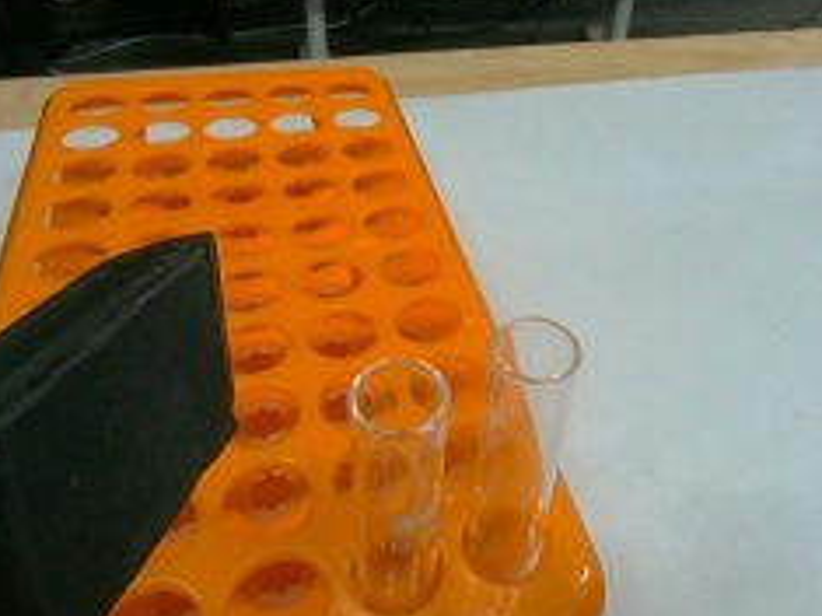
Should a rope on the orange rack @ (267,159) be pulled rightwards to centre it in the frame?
Yes.

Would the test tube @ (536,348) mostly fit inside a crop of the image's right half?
Yes.

